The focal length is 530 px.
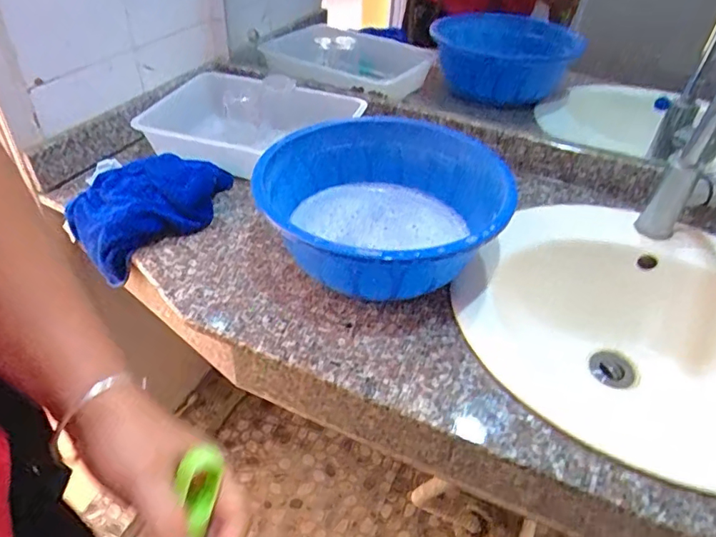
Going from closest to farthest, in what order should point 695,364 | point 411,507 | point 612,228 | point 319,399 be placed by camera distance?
point 319,399, point 695,364, point 612,228, point 411,507

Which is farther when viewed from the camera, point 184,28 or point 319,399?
point 184,28

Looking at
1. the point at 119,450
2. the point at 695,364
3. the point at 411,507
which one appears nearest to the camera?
the point at 119,450

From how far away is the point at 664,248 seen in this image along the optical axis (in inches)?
29.40

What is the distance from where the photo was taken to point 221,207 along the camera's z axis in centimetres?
74.1

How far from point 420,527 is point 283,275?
2.492ft

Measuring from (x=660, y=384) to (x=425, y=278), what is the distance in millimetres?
396

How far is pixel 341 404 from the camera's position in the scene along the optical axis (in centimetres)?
58.8

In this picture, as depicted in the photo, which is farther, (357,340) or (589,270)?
(589,270)

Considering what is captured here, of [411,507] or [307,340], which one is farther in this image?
[411,507]

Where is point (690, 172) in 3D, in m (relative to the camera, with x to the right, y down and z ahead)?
(0.422, -0.122, 0.669)

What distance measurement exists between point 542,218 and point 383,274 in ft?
1.195

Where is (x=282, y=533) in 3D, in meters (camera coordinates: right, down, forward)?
(-0.157, 0.553, 1.100)

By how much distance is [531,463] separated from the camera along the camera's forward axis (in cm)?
49.4

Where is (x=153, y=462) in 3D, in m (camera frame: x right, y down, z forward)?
(-0.117, 0.111, 0.302)

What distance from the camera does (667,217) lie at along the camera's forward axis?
0.728 m

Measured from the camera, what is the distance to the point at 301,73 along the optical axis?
3.099 feet

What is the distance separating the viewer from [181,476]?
30.0 centimetres

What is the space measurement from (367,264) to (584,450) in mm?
271

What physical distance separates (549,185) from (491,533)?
74.3cm

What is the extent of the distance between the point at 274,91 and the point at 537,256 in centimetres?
47.2

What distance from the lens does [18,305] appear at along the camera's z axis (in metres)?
0.317

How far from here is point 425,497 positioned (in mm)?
1047
